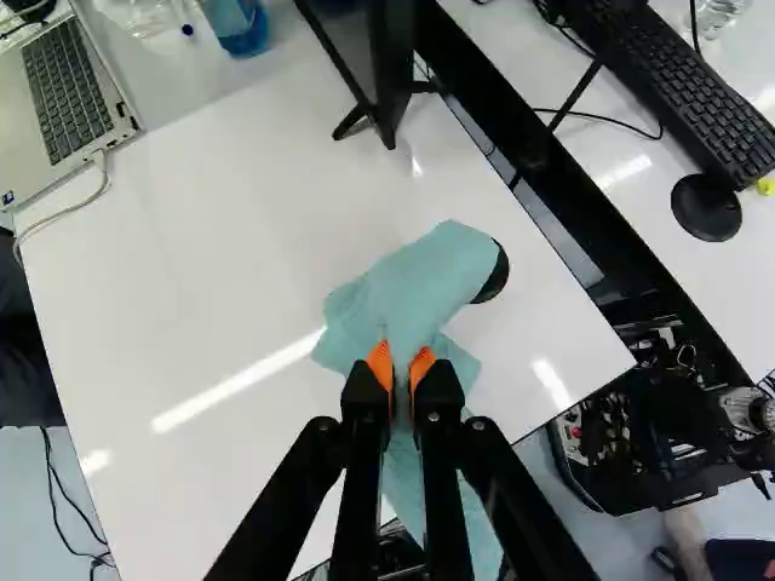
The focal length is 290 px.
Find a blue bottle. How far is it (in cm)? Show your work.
Position in the image: (237, 21)
Opposite edges: (213, 29), (267, 29)
Span in the image = 267 - 213 = 54 px
Real span ≈ 7.1 cm
Distance = focal length * real span / span in the image = 290 * 7.1 / 54 = 38.1 cm
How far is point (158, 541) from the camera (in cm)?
29.0
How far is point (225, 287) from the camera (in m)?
0.34
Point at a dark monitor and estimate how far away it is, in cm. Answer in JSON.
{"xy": [367, 35], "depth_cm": 22.2}
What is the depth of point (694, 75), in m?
0.36
